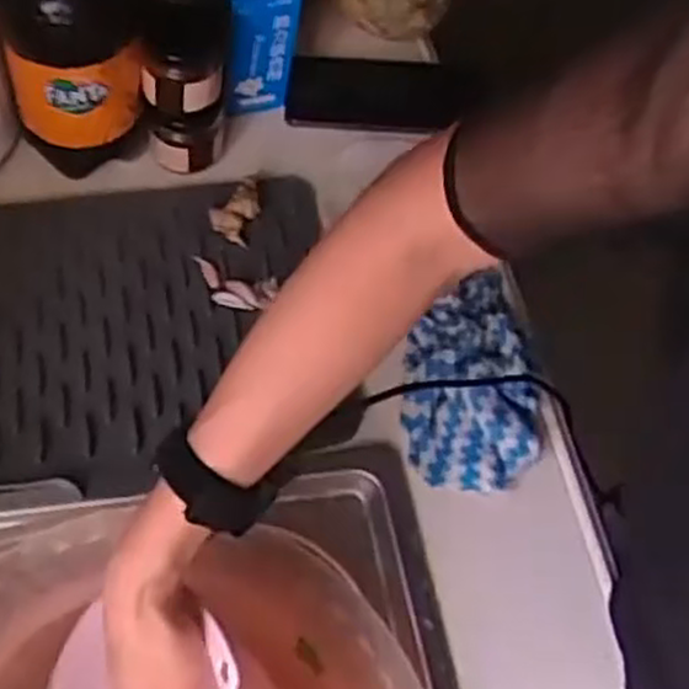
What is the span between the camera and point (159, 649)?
1.505 feet

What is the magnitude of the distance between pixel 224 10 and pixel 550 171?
15.92 inches

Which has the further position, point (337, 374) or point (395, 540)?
point (395, 540)

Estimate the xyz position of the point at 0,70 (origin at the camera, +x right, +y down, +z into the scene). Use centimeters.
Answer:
(-24.7, -19.6, 61.1)

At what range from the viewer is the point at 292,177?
29.15 inches

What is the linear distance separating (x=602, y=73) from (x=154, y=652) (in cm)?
33.4

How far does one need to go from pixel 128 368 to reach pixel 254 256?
0.130 m

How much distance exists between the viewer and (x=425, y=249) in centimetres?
40.4

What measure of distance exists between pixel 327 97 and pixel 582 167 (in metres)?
0.534

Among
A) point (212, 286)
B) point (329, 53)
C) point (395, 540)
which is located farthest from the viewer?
point (329, 53)

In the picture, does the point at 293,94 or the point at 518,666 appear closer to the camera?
the point at 518,666

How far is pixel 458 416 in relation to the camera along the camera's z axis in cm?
65.5

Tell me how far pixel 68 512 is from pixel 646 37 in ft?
1.466

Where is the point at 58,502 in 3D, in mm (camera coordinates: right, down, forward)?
(-188, 102, 588)

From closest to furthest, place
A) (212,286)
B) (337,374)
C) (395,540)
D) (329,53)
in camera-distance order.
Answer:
(337,374) < (395,540) < (212,286) < (329,53)

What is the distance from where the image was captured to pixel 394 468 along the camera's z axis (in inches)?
25.56

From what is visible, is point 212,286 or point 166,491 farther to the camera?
point 212,286

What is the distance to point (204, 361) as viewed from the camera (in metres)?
0.654

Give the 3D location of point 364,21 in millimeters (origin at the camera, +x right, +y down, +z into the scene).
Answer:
(16, -283, 783)

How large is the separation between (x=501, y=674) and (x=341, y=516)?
0.135 m

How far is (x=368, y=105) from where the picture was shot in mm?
847

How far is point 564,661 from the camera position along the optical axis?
619mm

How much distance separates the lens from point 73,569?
0.593 metres
